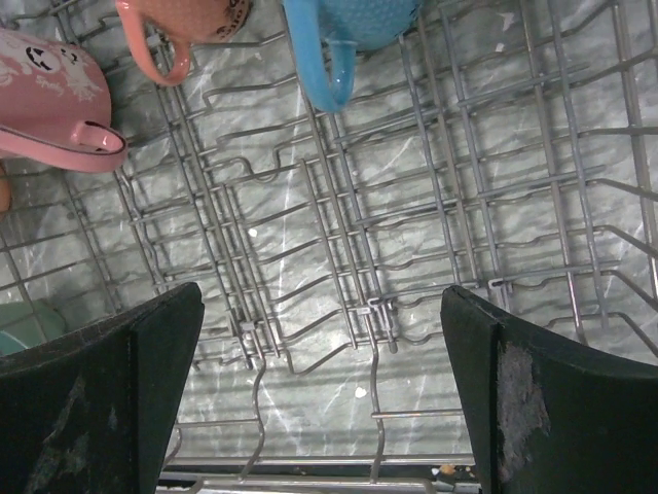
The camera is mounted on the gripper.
Of the statements the dotted blue mug at column 353, row 26 is nearer or the teal mug at column 19, row 326 is nearer, regarding closeness to the lens, which one holds?
The dotted blue mug is nearer.
Which side edge of the image is the dotted blue mug at column 353, row 26 not nearer to than the teal mug at column 19, row 326, right or left?
Left.
Does moving the teal mug at column 19, row 326 a short way to the right in the image take it farther from the dotted blue mug at column 353, row 26?
No.
To decrease the gap between the pink cup at column 56, row 105 and the salmon-pink cup at column 190, row 21 by moving only the pink cup at column 56, row 105, do I sweep it left or right in the image?
Right.
If this photo were mirrored horizontally, which would appear on the left, the pink cup at column 56, row 105 or the salmon-pink cup at column 190, row 21?
The salmon-pink cup.
